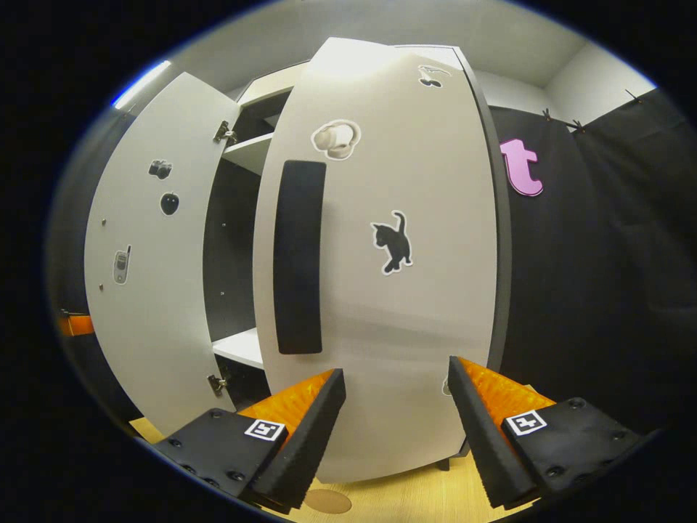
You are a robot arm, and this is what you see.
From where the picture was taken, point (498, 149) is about 23.2 cm away.
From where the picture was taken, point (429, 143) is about 24.0 cm away.
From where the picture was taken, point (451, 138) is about 23.8 cm away.
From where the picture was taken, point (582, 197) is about 53.7 cm away.
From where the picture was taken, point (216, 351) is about 39.5 cm away.
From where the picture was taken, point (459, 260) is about 23.5 cm away.
